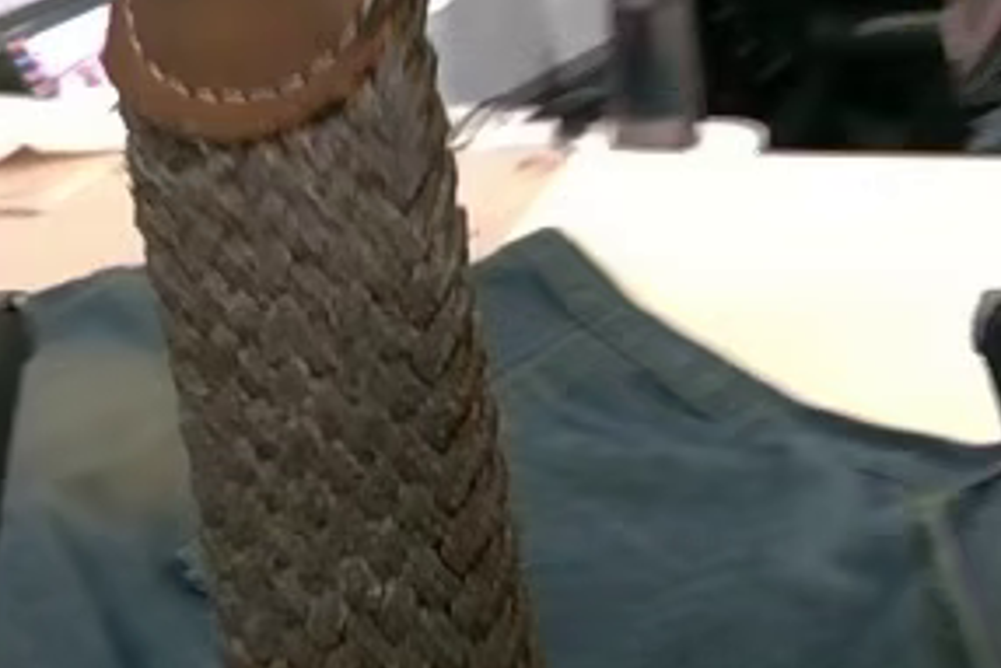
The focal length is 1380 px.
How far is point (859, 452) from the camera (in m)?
0.36
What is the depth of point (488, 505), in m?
0.12
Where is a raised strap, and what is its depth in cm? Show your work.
Location: (330, 603)
Endpoints: (188, 449), (495, 399)
Size in the image = √((495 - 188)² + (449 - 399)²) = 311 px
Real size ≈ 2.7 cm
Depth = focal length · real size / size in the image = 1380 · 2.7 / 311 = 12.0 cm
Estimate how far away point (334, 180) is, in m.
0.12
